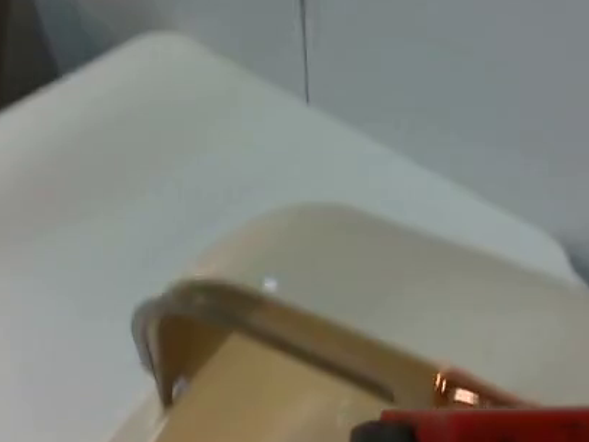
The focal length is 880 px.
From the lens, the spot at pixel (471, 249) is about 69.3 centimeters away.
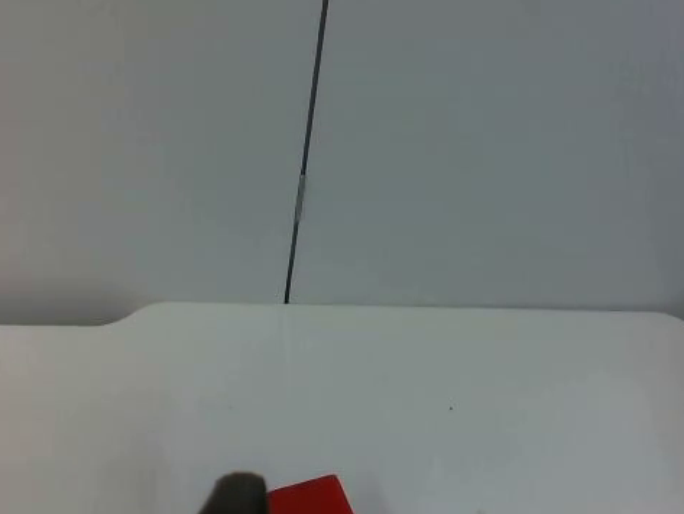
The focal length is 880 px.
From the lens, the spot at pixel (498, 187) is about 69.3 centimeters away.
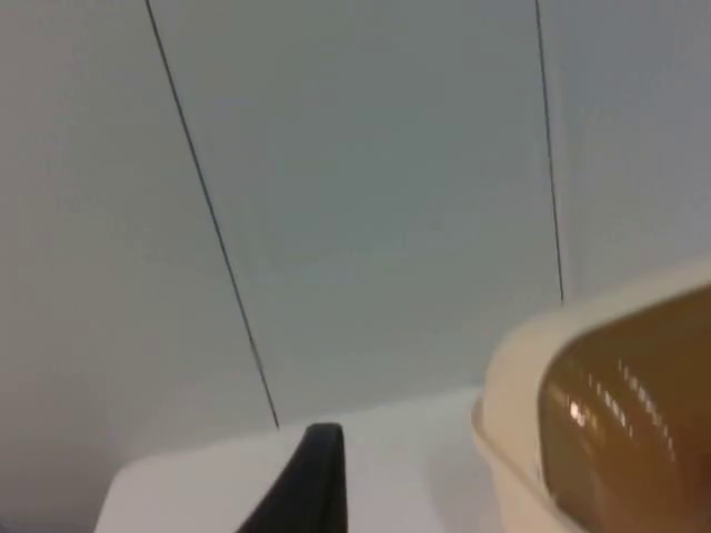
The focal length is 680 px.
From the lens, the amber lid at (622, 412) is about 48.6 centimeters away.
